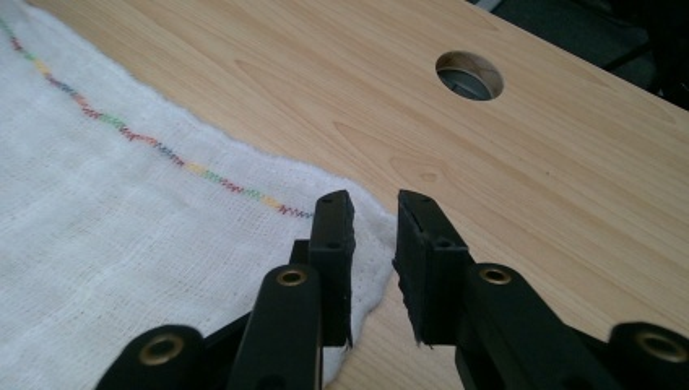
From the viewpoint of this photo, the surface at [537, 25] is 1.507 m away.
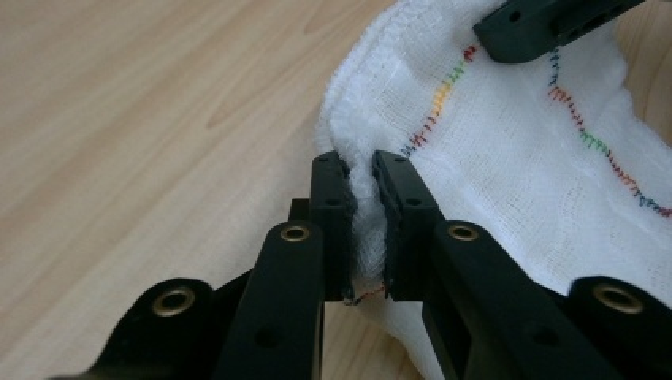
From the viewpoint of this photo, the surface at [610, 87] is 0.161 m away.
